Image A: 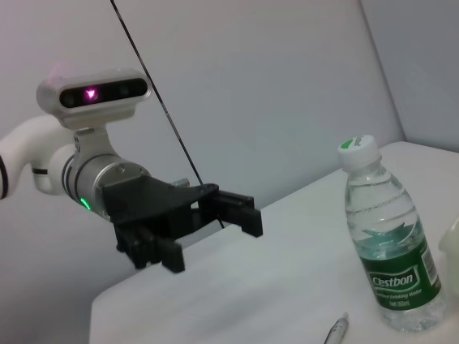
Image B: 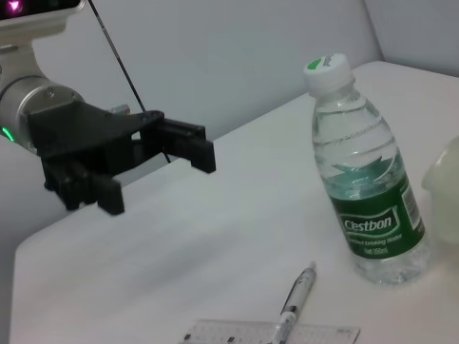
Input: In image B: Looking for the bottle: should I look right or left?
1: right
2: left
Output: 1: right
